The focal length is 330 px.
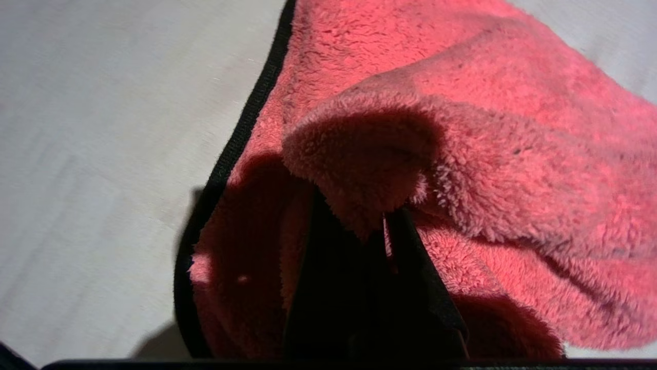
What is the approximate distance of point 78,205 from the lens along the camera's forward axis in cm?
14.5

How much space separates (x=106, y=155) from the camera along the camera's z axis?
148 mm

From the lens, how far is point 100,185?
147mm

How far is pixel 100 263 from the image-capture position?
14.0 centimetres

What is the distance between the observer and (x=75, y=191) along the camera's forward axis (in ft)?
0.478

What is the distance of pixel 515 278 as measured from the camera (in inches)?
5.09

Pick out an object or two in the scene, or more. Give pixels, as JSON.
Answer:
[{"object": "cloth", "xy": [461, 153]}]

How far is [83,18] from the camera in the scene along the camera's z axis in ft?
0.522
